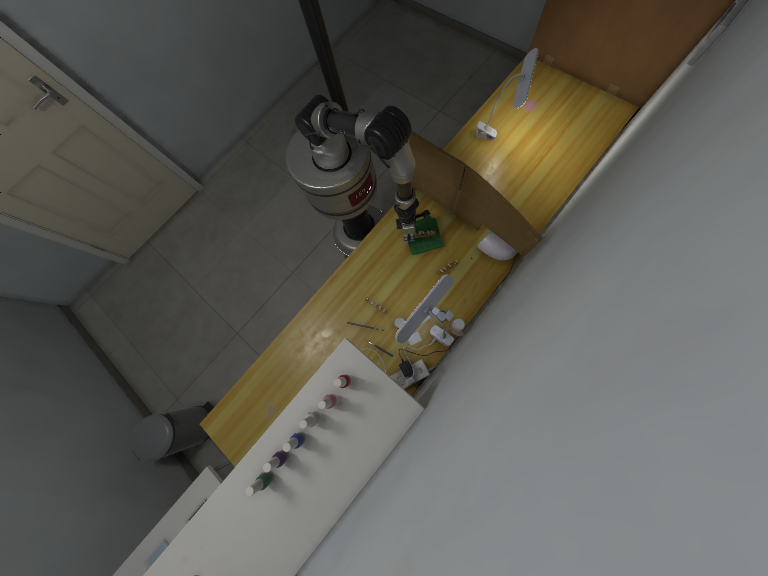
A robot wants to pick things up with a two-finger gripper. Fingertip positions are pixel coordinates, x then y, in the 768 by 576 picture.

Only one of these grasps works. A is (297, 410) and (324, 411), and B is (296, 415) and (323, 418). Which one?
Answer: B

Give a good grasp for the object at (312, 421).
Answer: [[305, 408], [316, 432]]

